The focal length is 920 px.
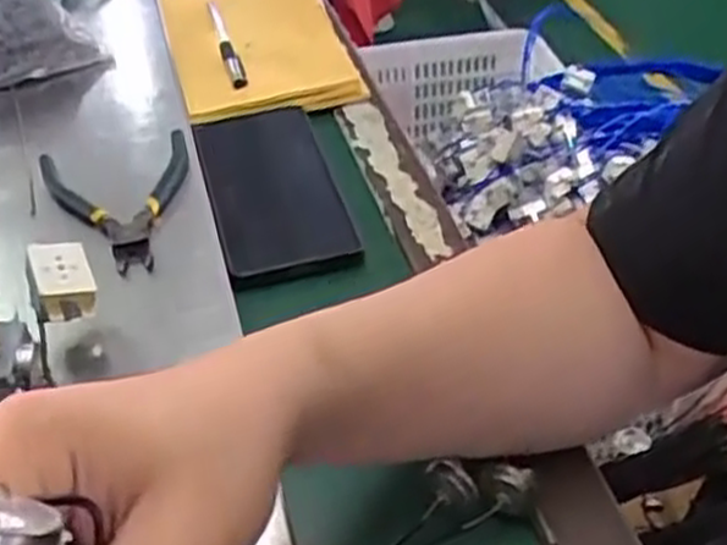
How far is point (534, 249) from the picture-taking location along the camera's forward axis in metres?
0.416

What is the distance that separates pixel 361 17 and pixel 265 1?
4.034 feet

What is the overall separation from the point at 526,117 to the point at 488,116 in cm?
10.1

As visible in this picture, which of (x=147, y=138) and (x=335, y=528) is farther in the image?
(x=147, y=138)

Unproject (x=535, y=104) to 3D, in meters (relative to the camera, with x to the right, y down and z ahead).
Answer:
(0.216, -0.211, 1.163)

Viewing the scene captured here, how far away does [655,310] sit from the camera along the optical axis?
399 mm

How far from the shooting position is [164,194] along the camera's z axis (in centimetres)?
54.4

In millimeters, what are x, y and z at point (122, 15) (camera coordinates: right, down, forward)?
(-198, -212, 758)

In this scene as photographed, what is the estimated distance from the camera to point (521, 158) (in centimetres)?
117.8

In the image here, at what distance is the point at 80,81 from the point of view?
691 mm

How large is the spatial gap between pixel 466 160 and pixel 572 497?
852 millimetres

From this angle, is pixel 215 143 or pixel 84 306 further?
pixel 215 143

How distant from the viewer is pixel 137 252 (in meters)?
0.512

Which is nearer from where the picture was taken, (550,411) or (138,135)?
(550,411)

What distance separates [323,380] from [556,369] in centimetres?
12.1

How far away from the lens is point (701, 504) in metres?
1.085

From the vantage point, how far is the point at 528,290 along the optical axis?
1.299 ft

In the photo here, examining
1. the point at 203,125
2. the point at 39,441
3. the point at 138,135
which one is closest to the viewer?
the point at 39,441

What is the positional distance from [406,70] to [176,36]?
1091 mm

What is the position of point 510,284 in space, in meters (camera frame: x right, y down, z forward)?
(0.063, 0.005, 0.397)

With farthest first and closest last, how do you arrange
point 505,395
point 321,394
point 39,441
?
point 505,395
point 321,394
point 39,441

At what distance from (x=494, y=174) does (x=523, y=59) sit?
2.257 ft

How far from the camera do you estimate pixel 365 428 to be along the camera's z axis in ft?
1.079
